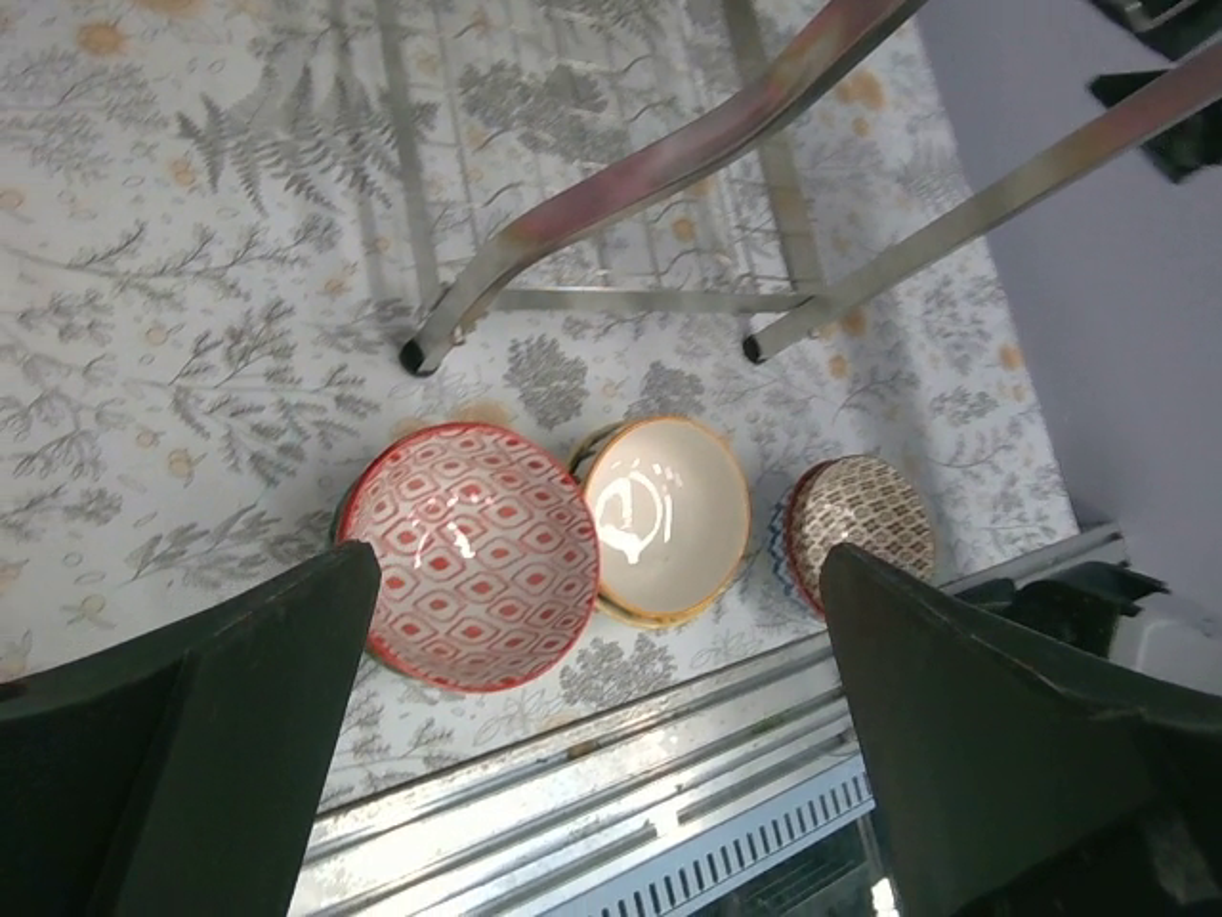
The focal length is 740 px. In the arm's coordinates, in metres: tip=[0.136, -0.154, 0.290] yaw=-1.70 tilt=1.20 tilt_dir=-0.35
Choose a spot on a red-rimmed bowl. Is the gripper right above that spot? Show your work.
Red-rimmed bowl: at (478, 526)
Going straight down, the gripper lands at: (340, 626)
Offset right in the image ~ 0.052 m
Offset up in the image ~ 0.049 m
Image right, in the arm's axes = (cos(yaw), sin(yaw)) = (cos(-1.70), sin(-1.70)) = (-0.129, -0.992)
Image up, in the arm's axes = (-sin(yaw), cos(yaw)) = (0.992, -0.129)
Move = offset right * image right + offset up * image up = 0.052 * (-0.129, -0.992) + 0.049 * (0.992, -0.129) = (0.042, -0.058) m
New position = tip + move = (0.136, -0.154) + (0.042, -0.058) = (0.178, -0.212) m
Distance to move = sqrt(0.042**2 + (-0.058)**2) = 0.072 m
Lined up (within 0.02 m)? 0.072 >= 0.02, so no
